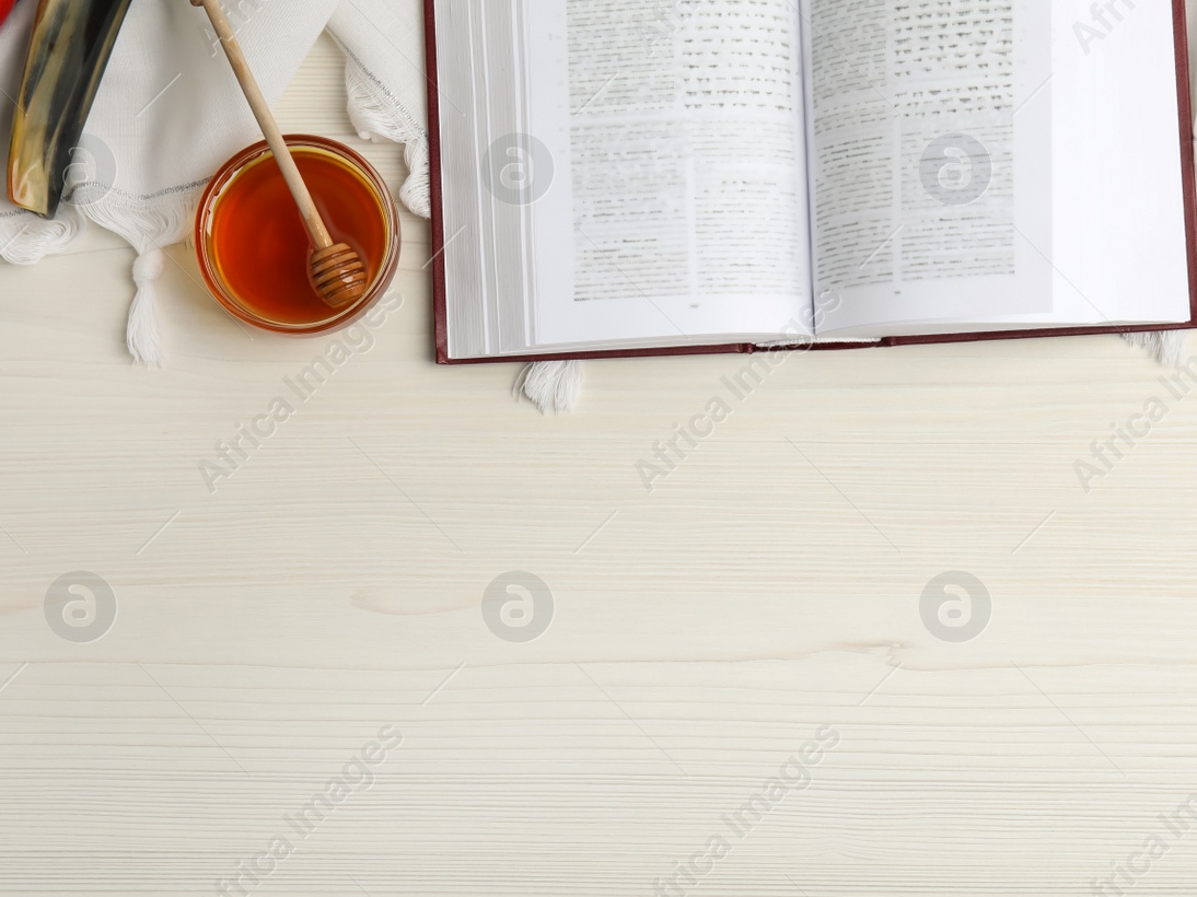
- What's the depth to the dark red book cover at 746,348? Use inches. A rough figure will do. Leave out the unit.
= 22
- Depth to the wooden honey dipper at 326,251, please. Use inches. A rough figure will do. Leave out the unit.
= 21
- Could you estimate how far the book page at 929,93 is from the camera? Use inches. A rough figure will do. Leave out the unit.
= 21
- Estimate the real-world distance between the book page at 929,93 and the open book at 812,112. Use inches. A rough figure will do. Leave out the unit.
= 2
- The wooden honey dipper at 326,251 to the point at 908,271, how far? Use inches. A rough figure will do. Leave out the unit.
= 9
